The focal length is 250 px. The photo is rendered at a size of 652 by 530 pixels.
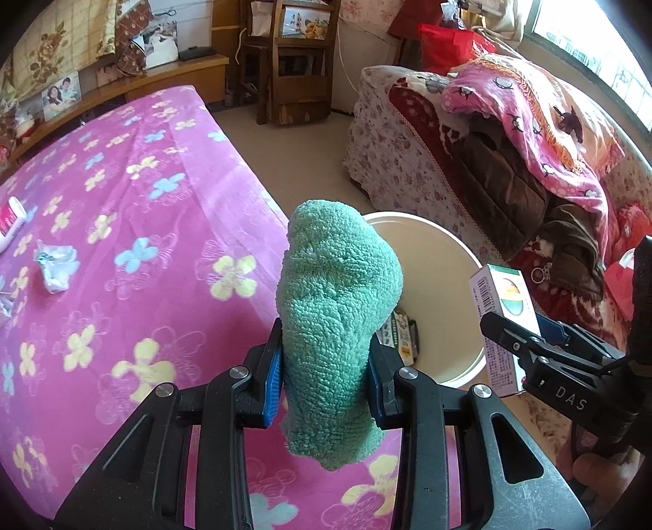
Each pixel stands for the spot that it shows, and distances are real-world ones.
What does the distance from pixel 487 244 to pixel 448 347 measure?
0.945 ft

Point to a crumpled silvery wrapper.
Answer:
(56, 265)

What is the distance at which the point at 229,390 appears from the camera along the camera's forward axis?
66 mm

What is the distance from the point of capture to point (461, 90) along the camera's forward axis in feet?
1.237

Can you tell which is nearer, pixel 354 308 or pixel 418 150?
pixel 354 308

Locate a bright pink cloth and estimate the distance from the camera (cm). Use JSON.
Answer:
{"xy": [134, 228], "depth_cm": 18.4}

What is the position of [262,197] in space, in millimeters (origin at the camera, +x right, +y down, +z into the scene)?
(-57, -65, 228)

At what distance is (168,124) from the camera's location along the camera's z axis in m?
0.303

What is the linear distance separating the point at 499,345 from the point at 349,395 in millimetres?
132

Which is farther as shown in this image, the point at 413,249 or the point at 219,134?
the point at 413,249

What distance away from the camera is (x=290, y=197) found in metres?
0.883

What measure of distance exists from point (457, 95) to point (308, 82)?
95.8 centimetres

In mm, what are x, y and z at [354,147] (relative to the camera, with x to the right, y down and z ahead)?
(115, -434, 842)

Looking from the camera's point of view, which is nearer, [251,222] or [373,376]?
[373,376]

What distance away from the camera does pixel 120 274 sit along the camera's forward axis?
15.7 centimetres

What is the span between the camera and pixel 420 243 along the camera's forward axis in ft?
1.294

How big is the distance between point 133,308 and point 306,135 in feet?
4.091

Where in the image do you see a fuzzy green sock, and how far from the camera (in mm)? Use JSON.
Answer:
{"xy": [338, 317], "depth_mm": 89}

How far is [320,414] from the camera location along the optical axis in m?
0.080

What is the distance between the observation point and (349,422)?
8.1cm
